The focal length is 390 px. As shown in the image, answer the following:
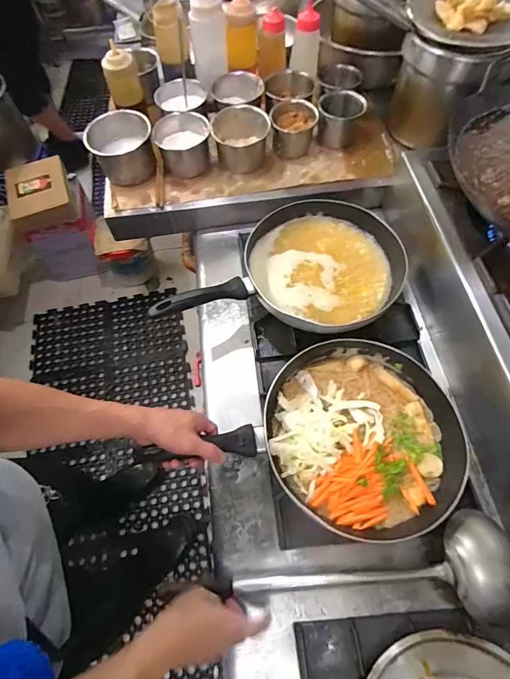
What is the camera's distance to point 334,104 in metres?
0.827

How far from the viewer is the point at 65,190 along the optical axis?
1.278 metres

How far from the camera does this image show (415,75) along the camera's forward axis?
0.773m

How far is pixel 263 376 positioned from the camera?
723 mm

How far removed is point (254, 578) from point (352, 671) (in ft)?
0.524

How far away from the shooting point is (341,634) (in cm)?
56.3

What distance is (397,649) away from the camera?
1.783 ft

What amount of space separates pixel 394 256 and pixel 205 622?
64.6 centimetres

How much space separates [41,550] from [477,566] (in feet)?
1.899

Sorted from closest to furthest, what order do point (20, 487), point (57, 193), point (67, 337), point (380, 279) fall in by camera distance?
point (20, 487) < point (380, 279) < point (57, 193) < point (67, 337)

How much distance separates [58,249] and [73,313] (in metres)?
0.273

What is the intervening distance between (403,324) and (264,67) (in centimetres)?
76.5

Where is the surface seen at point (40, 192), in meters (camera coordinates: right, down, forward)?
(-0.753, -0.520, 1.275)

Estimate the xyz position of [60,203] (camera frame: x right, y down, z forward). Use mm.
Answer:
(-681, -480, 1276)

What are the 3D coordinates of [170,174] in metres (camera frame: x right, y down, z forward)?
(-0.190, -0.371, 0.824)

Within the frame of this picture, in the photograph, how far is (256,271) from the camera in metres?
0.732

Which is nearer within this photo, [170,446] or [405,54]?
[170,446]

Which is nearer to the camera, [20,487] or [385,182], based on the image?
[20,487]

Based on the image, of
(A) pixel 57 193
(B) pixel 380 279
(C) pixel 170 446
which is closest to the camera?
(C) pixel 170 446

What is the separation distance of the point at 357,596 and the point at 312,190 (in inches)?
28.65

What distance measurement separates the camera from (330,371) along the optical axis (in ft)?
2.176

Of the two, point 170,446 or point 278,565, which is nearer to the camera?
point 170,446

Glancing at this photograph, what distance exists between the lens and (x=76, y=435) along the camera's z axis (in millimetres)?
456
